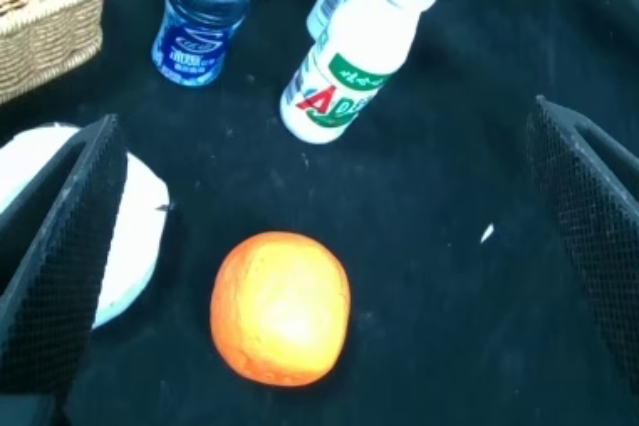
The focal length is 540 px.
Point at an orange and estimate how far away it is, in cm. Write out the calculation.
Pixel: (284, 309)
Edges: (269, 385), (290, 234)
Size in pixels = sqrt((290 - 269)^2 + (385 - 234)^2) = 152 px
True size ≈ 7.2 cm
Distance from the camera = focal length * true size / size in pixels = 540 * 7.2 / 152 = 25.6 cm
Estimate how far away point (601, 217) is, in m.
0.103
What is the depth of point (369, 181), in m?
0.387
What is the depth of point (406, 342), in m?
0.333
